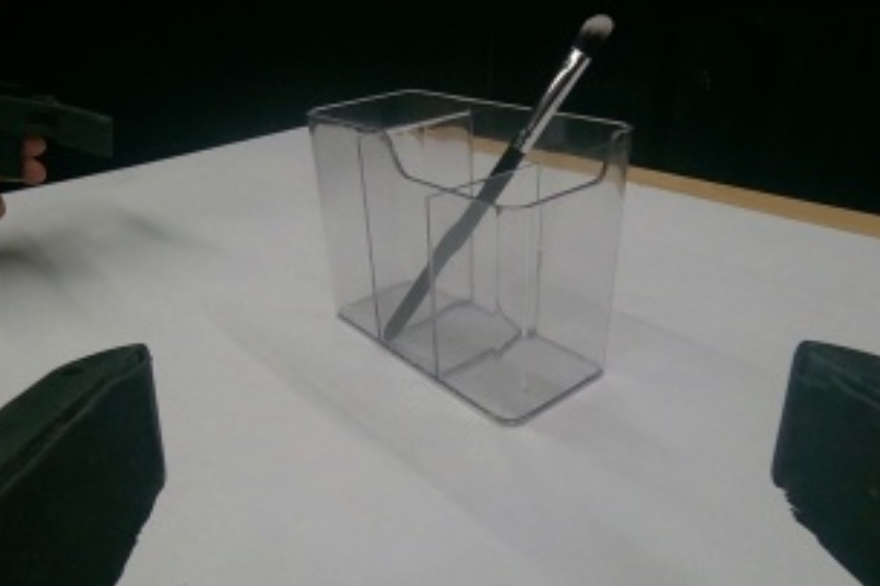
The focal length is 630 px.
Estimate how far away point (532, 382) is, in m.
0.232
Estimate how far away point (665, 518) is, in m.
0.192
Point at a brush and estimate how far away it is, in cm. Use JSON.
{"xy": [598, 27], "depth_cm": 21.7}
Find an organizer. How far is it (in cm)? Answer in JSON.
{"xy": [506, 330], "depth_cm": 21.6}
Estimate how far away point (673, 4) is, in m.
1.174
